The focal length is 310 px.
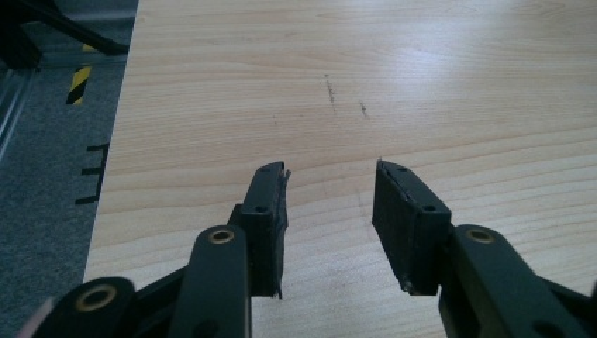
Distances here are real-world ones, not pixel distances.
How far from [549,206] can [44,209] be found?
113.2 cm

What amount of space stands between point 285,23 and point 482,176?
0.200 m

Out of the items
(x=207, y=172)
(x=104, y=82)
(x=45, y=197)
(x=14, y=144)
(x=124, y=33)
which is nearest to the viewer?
(x=207, y=172)

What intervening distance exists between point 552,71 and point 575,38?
61 mm

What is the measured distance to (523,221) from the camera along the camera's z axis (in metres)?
0.174

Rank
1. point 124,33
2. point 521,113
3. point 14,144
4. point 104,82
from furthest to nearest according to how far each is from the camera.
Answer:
1. point 124,33
2. point 104,82
3. point 14,144
4. point 521,113

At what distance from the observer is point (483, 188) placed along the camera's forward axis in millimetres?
185

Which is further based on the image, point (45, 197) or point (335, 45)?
point (45, 197)

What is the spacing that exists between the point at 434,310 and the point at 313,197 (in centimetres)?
8.3

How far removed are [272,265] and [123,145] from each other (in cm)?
15.7

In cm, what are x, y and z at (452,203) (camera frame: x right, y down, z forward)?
(9.0, 2.0, 17.8)

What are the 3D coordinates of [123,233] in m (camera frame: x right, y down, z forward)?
(-0.093, 0.034, 0.161)

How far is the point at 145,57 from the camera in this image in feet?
0.780

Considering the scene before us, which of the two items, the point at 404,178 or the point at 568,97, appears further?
the point at 568,97

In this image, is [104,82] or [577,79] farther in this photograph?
[104,82]

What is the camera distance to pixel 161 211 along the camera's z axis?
0.169 metres

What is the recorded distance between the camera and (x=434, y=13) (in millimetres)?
287

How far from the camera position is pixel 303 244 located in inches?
6.38

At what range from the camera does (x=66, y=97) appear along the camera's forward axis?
1.110 meters

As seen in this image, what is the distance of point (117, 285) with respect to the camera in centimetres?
6.2

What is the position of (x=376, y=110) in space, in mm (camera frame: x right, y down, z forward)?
(55, -41, 216)

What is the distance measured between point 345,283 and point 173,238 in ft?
0.301

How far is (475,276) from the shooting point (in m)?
0.061
